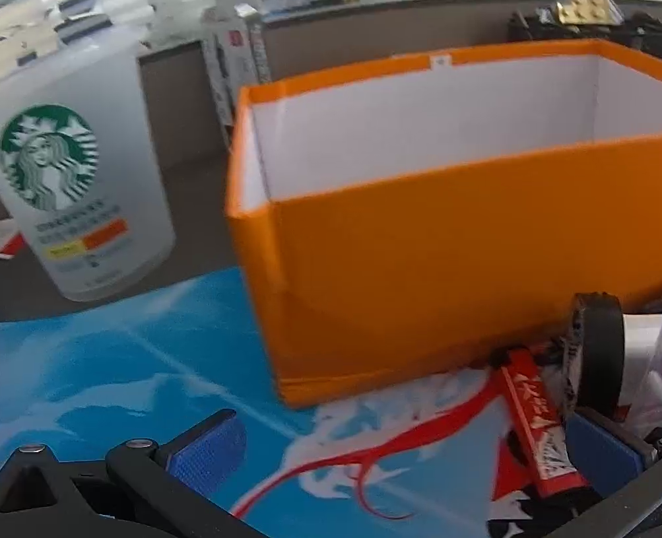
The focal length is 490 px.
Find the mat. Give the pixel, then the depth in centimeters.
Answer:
(76,379), 27.3 centimeters

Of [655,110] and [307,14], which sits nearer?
[655,110]

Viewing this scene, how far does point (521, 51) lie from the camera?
0.33 m

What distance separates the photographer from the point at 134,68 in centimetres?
31.1

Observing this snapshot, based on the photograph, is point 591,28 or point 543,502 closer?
point 543,502

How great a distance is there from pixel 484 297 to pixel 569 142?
25.6cm

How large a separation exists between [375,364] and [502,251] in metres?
0.08

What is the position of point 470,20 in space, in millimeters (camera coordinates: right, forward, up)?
(143, 479, 277)

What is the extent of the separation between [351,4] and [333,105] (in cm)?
20.8

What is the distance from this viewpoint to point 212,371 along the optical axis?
25.8 cm

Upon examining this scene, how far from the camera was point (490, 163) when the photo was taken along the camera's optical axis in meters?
0.17

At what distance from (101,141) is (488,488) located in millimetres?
298

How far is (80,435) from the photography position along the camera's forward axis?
0.24 m

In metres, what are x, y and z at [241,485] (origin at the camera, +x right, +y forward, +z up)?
(-0.041, 0.197, -0.092)

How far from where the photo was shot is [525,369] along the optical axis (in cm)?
20.3

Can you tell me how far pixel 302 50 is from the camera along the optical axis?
492mm

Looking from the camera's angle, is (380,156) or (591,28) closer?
(380,156)

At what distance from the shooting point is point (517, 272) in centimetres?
19.9
